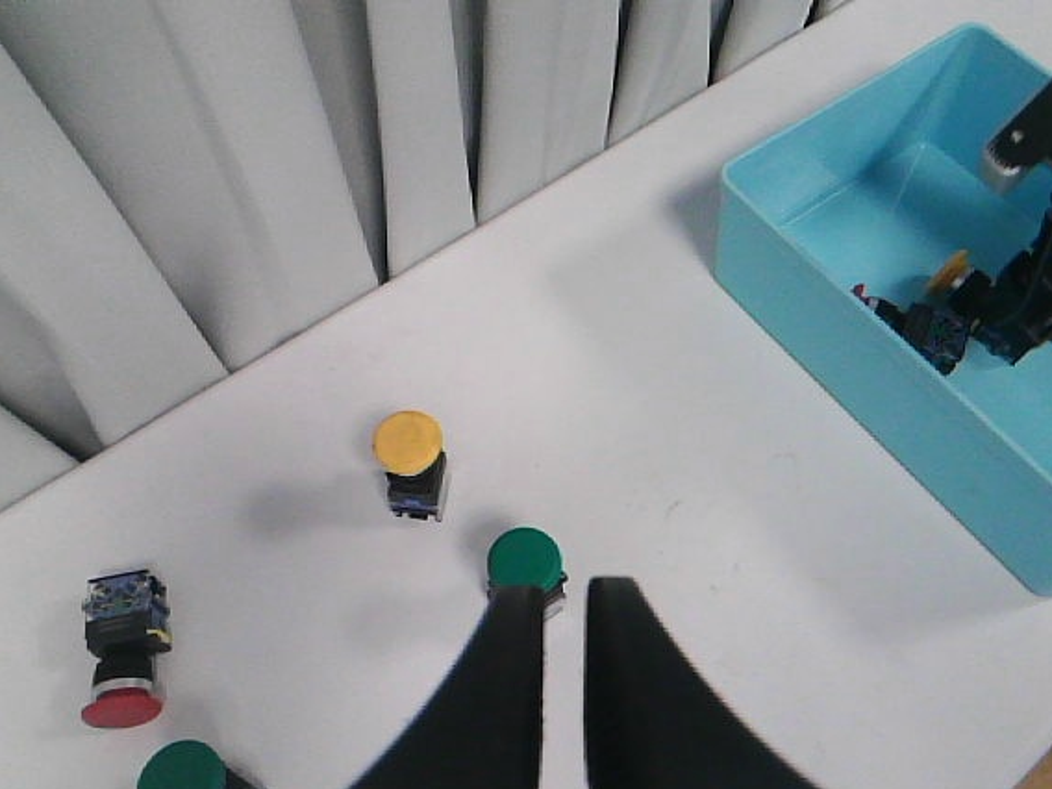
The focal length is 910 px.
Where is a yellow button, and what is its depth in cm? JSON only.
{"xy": [410, 434], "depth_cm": 49.5}
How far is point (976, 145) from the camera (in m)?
0.671
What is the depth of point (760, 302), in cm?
60.4
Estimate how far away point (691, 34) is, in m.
0.658
